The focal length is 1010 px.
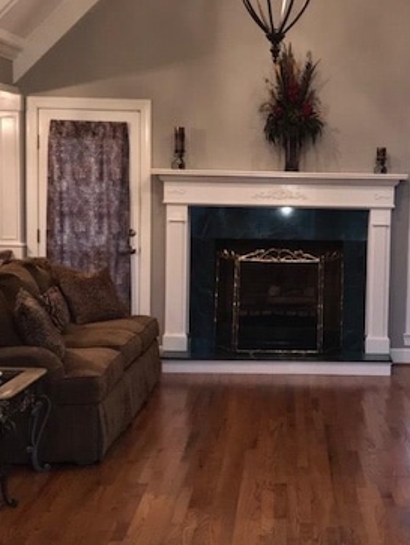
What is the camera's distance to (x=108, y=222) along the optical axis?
8961 millimetres

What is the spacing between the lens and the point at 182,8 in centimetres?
878

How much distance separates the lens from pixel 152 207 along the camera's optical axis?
892 centimetres

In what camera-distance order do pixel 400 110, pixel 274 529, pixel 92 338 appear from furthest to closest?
pixel 400 110
pixel 92 338
pixel 274 529

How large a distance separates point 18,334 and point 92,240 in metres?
3.23

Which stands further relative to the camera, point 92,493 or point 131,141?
point 131,141

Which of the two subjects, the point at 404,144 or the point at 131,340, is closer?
the point at 131,340

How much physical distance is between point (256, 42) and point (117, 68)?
122cm

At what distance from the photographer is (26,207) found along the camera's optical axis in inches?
353

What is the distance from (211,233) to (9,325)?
310 centimetres

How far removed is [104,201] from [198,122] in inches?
42.6

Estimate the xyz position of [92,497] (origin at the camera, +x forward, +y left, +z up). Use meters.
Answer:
(5.14, 0.57, -1.14)

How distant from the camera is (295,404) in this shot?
7.29 meters

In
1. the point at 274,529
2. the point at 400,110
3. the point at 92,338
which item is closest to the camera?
the point at 274,529

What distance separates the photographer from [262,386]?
7.97 m

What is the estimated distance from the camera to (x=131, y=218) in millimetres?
8951

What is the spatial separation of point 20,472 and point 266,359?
3.30 m

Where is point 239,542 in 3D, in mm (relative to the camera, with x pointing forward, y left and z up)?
(4462, -154, -1207)

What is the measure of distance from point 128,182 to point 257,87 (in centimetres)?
140

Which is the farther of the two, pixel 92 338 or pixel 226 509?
pixel 92 338

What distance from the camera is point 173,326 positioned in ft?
28.8

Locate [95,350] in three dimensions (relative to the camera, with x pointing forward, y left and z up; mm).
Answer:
(6232, 665, -480)

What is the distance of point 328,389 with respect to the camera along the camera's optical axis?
787cm
